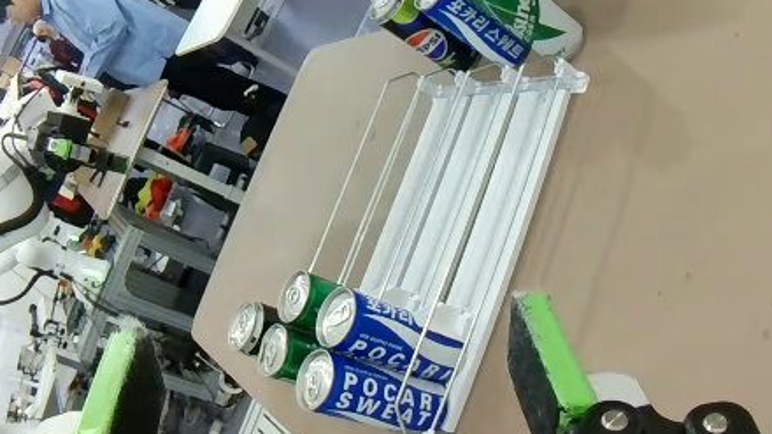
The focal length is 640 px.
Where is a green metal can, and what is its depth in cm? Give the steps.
Location: (304, 292)
Endpoints: (292, 324), (315, 276)
Size in pixels = √((315 − 292)² + (324 − 276)²) = 53 px
Real size ≈ 4.8 cm
Distance = focal length × real size / size in pixels = 640 × 4.8 / 53 = 58.0 cm
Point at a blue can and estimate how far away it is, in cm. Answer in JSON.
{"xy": [335, 385], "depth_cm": 48.4}
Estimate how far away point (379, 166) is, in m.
0.84
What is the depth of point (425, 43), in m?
0.73
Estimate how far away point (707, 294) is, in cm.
40.9
